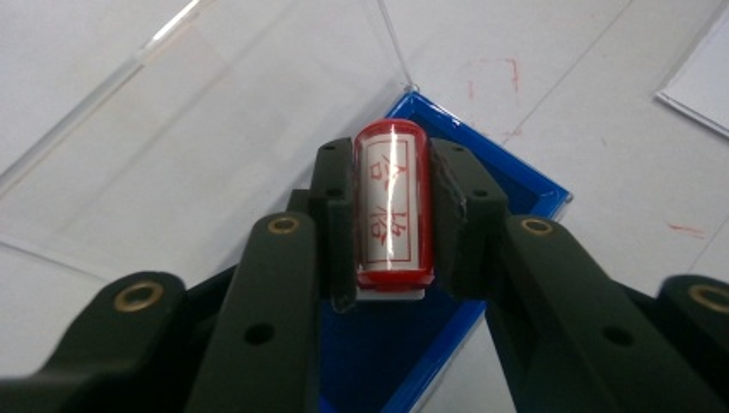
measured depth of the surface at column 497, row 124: 18.1 centimetres
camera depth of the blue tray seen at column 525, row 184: 15.6 centimetres
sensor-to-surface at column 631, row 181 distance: 16.7 centimetres
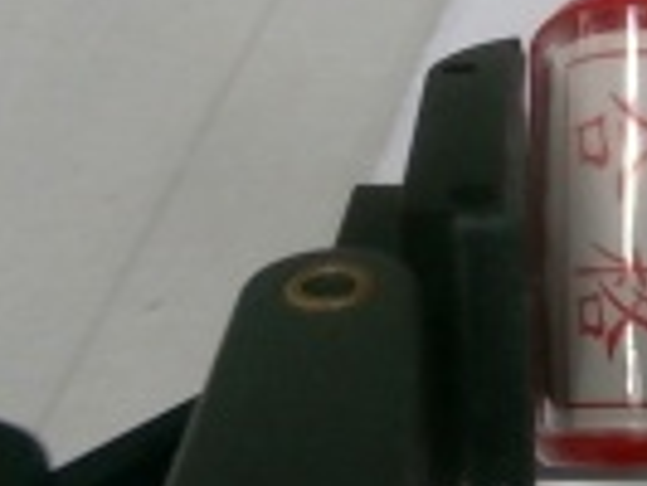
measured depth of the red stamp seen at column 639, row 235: 9.7 centimetres
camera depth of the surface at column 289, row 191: 21.6 centimetres
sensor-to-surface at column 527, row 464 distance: 8.9 centimetres
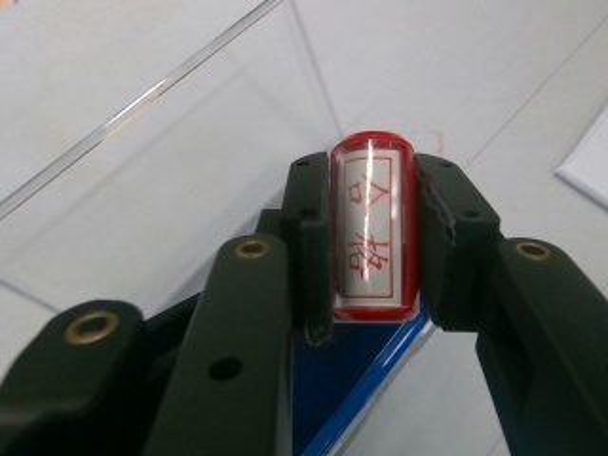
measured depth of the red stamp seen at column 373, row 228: 10.0 centimetres
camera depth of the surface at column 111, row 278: 21.3 centimetres
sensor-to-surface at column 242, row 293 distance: 6.9 centimetres
